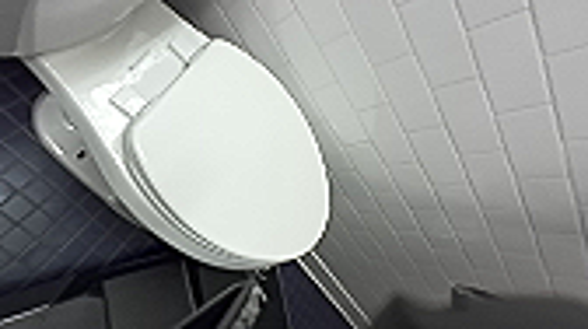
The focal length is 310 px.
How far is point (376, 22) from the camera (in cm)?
51.9
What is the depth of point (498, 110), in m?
0.518
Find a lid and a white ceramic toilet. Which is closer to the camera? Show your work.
Lid: at (222, 145), depth ≈ 54.1 cm
White ceramic toilet: at (169, 120), depth ≈ 48.2 cm
Depths: 48.2 < 54.1
Answer: white ceramic toilet
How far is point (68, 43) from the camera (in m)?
0.414
